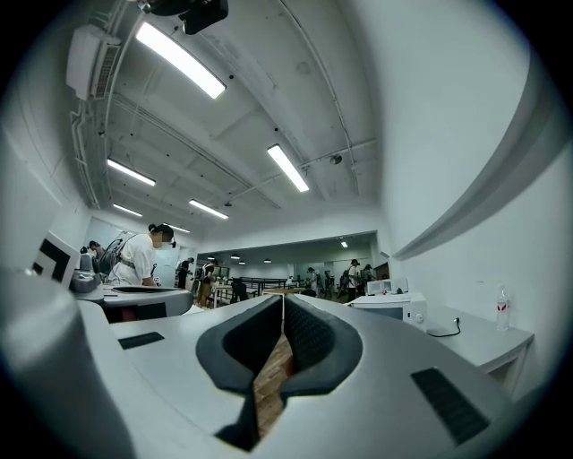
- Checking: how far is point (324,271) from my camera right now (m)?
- ~5.04m.
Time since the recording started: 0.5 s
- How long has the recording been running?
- 0.5 s
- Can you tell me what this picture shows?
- A fisheye view past a pale gripper with dark jaws shows a white room with several people, work tables and some equipment.
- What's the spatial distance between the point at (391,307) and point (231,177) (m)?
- ~3.74m.
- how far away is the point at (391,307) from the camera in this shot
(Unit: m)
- ~0.54m.
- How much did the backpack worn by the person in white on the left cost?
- I can't tell its price from the photo.
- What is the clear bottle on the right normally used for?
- Holding a drink
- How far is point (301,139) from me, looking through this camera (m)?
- ~2.05m.
